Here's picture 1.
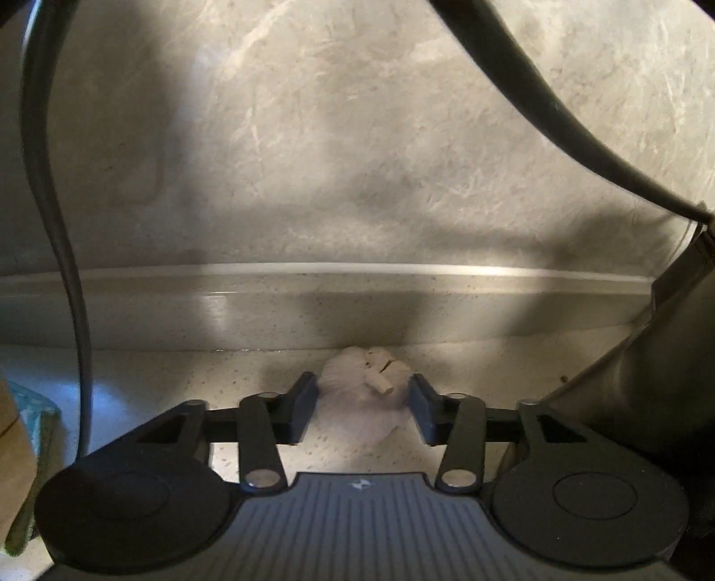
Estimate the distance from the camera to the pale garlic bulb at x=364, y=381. 13.6 centimetres
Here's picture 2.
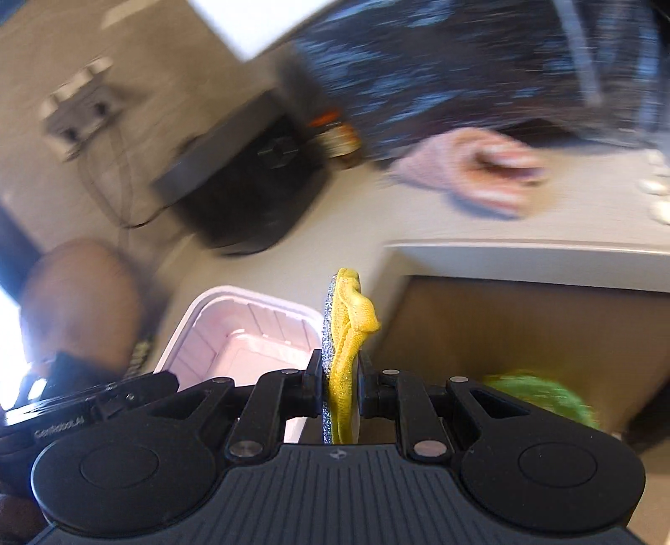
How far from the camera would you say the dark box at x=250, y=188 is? 47.7 centimetres
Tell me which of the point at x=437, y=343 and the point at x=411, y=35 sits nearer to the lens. the point at x=411, y=35
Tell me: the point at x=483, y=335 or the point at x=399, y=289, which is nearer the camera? the point at x=399, y=289
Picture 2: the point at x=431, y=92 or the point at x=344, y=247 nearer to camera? the point at x=431, y=92
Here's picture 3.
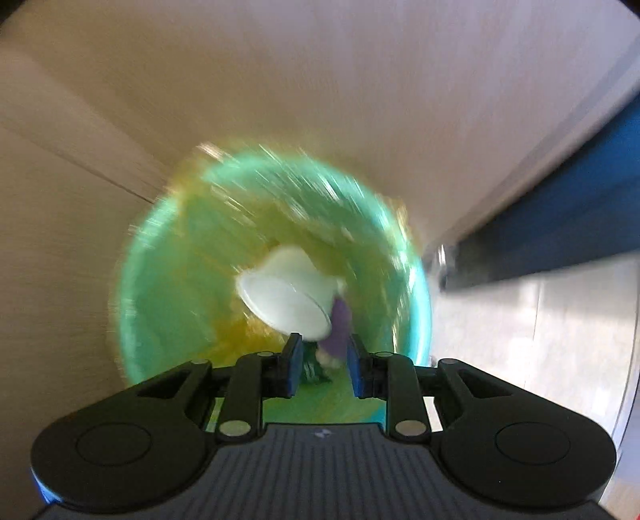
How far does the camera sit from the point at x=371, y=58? 13.8 centimetres
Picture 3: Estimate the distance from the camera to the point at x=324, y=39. 12.9 centimetres
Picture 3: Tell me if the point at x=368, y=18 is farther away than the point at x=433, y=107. no
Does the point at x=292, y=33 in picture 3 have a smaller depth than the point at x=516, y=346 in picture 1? yes
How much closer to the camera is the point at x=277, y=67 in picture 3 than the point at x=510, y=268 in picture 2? 13.5 centimetres
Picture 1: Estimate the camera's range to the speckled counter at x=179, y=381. 17.2 centimetres
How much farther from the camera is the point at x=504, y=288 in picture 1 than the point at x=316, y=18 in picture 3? 8.1 centimetres
